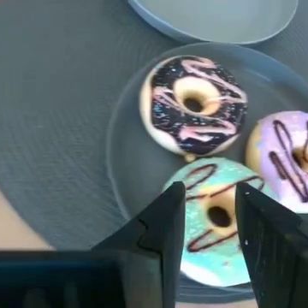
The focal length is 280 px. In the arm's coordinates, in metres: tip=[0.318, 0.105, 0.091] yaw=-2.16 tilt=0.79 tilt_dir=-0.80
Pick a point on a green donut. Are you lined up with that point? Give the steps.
Green donut: at (214, 224)
Spot straight below the gripper: (172, 234)
Error right in the picture ≈ 0.020 m
Error up in the picture ≈ 0.001 m
Picture right, in the arm's axes = (cos(yaw), sin(yaw)) = (cos(-2.16), sin(-2.16)) = (-0.556, -0.831)
Picture up, in the arm's axes = (-sin(yaw), cos(yaw)) = (0.831, -0.556)
Move = error right * picture right + error up * picture up = 0.020 * (-0.556, -0.831) + 0.001 * (0.831, -0.556) = (-0.010, -0.017) m
Goal = tip + move = (0.318, 0.105) + (-0.010, -0.017) = (0.308, 0.088) m
Length of the move = sqrt((-0.010)^2 + (-0.017)^2) = 0.01972 m
Lined up (within 0.02 m)? 0.01972 < 0.02, so yes
